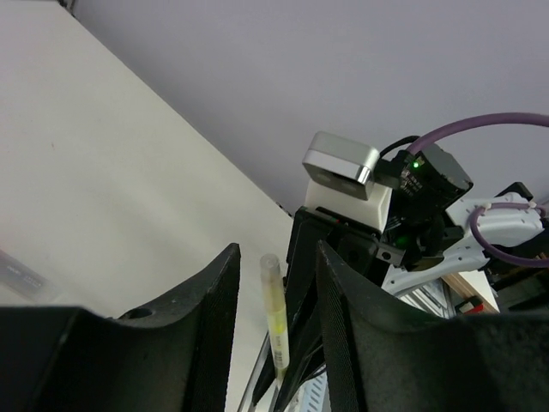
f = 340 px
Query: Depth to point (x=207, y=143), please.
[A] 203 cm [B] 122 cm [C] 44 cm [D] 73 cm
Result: D
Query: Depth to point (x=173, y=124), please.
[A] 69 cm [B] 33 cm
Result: A
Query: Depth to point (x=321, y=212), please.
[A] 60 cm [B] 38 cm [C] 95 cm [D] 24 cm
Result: D
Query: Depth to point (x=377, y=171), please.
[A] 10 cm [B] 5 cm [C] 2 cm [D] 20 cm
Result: D
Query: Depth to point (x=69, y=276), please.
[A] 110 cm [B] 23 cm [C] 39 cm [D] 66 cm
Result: C
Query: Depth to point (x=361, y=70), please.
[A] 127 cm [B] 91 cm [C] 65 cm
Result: C
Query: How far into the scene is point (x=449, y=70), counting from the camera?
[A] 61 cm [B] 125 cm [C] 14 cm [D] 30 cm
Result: A
